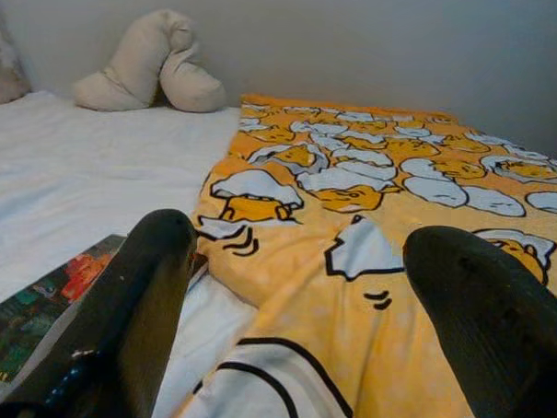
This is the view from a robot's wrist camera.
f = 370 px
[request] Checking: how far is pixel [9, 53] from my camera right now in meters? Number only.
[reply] 1.205
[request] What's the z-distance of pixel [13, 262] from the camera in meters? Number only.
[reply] 0.403
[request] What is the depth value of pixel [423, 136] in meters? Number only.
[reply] 1.019
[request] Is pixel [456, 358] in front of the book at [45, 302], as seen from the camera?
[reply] Yes
